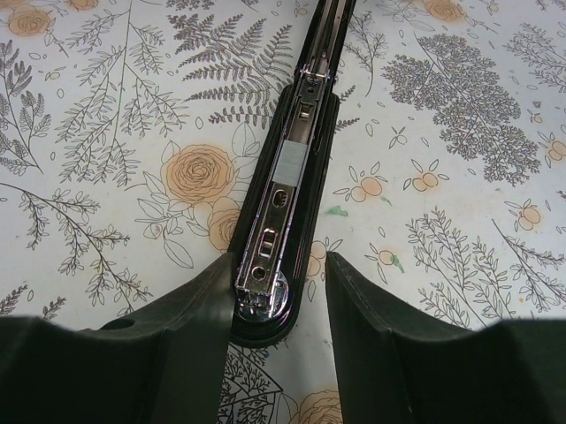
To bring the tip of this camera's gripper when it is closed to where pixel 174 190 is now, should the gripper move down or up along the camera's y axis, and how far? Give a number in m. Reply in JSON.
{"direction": "up", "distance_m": 0.033}

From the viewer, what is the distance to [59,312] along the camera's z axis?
160mm

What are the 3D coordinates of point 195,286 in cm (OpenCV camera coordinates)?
(-2.6, 2.1, 10.2)

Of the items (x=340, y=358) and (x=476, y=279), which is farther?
(x=476, y=279)

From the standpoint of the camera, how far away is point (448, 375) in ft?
0.143

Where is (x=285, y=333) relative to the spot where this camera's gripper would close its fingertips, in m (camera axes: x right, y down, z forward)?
(0.002, 0.035, 0.010)

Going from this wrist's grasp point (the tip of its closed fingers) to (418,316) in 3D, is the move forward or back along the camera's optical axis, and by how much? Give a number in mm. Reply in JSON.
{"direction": "back", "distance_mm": 70}

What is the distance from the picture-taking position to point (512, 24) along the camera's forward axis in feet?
0.893

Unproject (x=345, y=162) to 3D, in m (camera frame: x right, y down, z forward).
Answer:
(0.037, -0.031, 0.206)

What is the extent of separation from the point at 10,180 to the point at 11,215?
2.2cm

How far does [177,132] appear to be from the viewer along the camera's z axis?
207mm

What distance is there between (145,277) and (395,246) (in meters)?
0.129

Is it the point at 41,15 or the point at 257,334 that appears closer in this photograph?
the point at 257,334

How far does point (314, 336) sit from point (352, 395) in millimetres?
78

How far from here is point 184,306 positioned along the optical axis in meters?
0.087

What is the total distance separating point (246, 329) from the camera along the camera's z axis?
152 mm

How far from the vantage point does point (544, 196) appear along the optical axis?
205 mm

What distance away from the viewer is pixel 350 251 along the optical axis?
18.2cm

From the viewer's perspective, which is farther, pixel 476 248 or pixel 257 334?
pixel 476 248

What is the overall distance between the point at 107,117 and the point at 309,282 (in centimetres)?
15.5

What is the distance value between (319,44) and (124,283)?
0.573ft

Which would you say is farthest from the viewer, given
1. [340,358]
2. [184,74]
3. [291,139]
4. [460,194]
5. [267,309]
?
[184,74]

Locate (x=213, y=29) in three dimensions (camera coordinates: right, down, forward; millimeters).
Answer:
(-50, -134, 247)

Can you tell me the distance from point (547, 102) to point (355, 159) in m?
0.151

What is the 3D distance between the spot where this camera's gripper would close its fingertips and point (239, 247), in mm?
25

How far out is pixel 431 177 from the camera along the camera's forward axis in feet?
0.675

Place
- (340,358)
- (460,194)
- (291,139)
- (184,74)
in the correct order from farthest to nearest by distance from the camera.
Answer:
(184,74), (460,194), (291,139), (340,358)
